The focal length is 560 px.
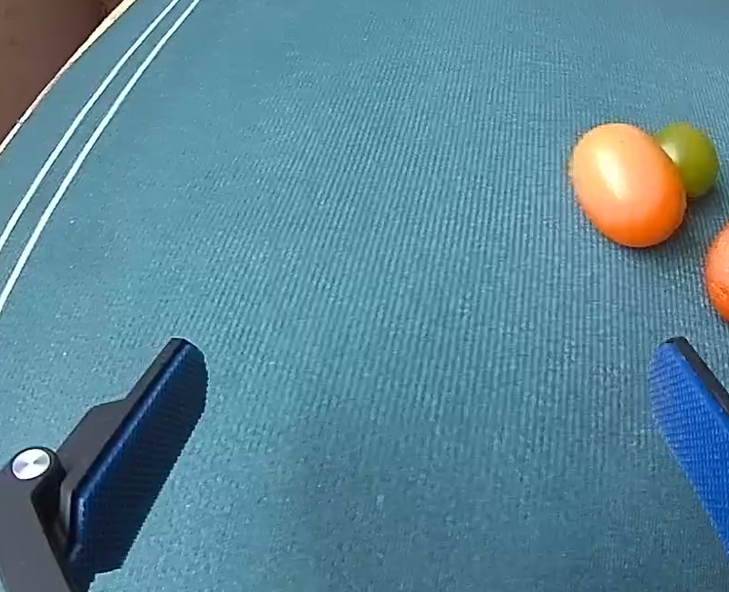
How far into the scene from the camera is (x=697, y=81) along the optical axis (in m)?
0.23

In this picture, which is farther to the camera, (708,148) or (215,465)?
(708,148)

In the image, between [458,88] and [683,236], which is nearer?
[683,236]

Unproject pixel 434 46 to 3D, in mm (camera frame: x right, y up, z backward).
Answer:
(32, 117, -245)

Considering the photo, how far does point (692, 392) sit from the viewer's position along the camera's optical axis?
0.09 m

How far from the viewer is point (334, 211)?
194mm

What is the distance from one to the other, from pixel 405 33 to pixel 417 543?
22.6 centimetres

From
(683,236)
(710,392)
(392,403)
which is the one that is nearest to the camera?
(710,392)

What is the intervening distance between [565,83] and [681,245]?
0.10m

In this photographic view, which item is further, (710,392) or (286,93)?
(286,93)

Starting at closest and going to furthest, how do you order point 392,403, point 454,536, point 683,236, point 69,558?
point 69,558
point 454,536
point 392,403
point 683,236

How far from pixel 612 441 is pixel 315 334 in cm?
9.3

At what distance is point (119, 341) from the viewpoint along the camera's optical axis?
170 millimetres

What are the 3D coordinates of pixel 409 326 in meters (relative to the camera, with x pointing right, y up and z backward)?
(0.013, -0.009, -0.170)

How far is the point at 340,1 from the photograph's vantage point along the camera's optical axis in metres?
0.27

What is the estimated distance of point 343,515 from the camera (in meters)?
0.14

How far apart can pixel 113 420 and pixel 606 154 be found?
15.6 centimetres

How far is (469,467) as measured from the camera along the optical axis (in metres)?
0.15

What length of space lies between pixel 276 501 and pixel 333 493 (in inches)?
0.60

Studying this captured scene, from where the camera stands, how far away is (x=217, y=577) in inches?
5.20

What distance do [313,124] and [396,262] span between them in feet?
0.25

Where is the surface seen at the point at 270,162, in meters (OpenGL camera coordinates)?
(-0.036, 0.050, -0.208)

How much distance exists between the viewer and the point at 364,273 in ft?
0.59
